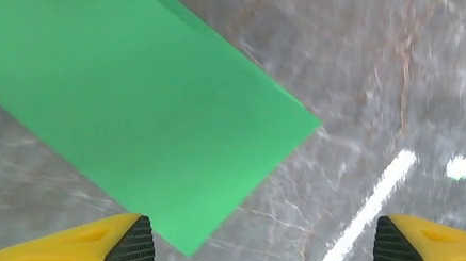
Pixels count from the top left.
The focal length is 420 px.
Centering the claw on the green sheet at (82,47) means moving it 70 mm to the left and 12 mm up.
